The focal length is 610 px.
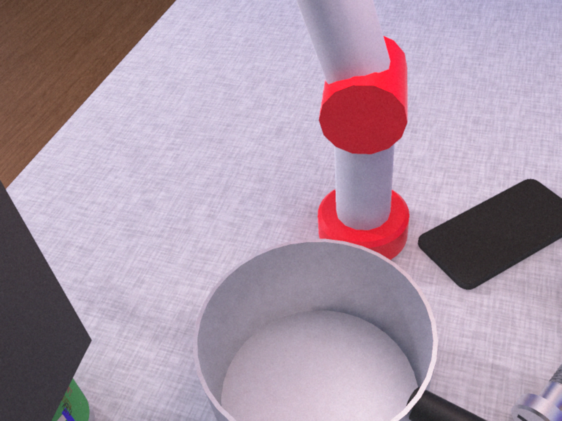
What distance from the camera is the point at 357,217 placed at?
0.557 meters

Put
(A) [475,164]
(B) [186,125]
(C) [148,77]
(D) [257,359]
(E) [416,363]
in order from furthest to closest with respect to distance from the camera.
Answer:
(C) [148,77], (B) [186,125], (A) [475,164], (D) [257,359], (E) [416,363]

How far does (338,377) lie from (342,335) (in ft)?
0.132

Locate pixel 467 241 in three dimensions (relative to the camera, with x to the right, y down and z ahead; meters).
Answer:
(0.178, 0.030, 0.582)

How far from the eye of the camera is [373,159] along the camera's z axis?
1.660ft

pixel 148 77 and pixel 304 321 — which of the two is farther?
pixel 148 77

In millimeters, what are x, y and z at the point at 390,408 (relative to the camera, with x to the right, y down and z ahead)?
(86, 155, 478)

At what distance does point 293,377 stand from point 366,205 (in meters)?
0.162

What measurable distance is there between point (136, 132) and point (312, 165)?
0.762 feet

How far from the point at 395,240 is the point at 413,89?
0.929ft

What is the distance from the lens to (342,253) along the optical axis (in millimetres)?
488

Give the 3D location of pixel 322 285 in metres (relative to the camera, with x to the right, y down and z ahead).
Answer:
(0.035, 0.064, 0.521)

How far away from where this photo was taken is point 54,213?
671 mm

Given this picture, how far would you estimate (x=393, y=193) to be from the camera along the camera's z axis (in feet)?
1.962

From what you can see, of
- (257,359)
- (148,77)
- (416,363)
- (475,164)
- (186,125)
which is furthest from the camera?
(148,77)

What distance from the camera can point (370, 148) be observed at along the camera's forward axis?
48.2 centimetres

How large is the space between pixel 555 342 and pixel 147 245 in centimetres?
39.1

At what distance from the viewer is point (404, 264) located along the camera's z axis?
0.580m

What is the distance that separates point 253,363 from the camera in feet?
1.693

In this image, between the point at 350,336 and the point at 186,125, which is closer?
the point at 350,336

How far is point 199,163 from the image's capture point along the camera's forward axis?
2.322ft

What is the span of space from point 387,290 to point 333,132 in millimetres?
132

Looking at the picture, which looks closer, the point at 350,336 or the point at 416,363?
the point at 416,363
